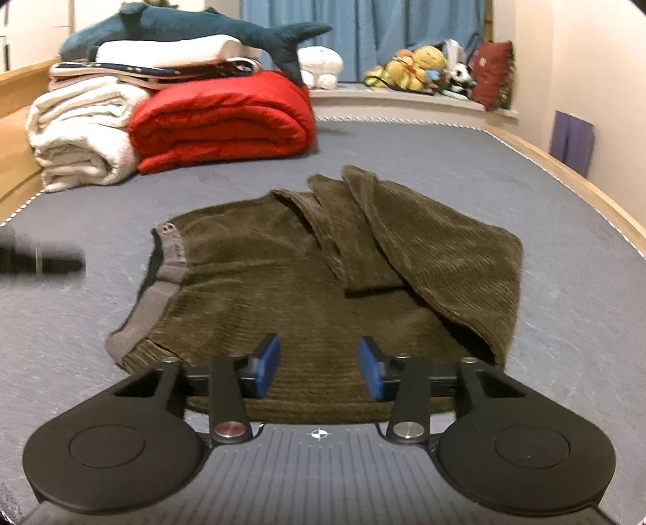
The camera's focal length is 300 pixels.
The plush shark at 181,28 and pixel 235,302 are 1017 millimetres apart.
When pixel 331,185 and the folded red blanket at 226,120 are compared by camera distance, the farther is the folded red blanket at 226,120.
The estimated depth of the plush shark at 181,28 from the camera is 709 millimetres.
Pixel 386,383 sits 80 millimetres from the camera.
The estimated depth of pixel 131,177 from the camera is 828 millimetres.
